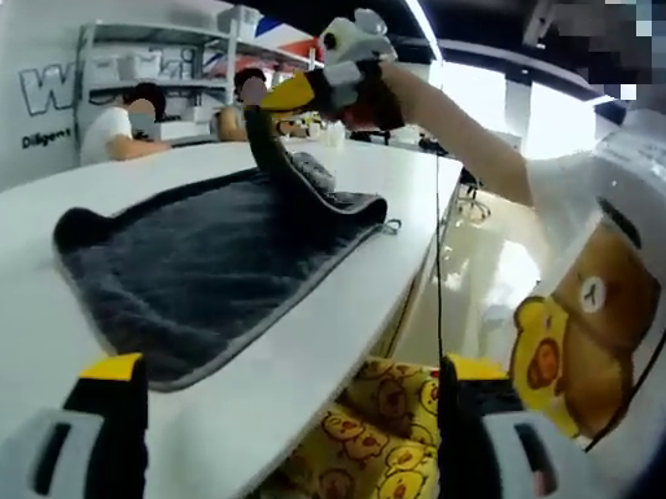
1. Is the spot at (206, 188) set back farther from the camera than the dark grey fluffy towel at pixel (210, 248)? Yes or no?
Yes
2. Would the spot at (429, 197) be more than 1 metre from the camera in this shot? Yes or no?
No
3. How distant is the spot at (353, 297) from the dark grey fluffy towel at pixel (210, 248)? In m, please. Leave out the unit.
0.163
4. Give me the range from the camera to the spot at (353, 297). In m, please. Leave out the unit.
0.248
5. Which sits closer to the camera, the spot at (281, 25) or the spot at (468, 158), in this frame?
spot at (468, 158)
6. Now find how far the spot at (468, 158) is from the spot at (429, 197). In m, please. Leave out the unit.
0.319
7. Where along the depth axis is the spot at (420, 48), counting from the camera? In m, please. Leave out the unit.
5.108
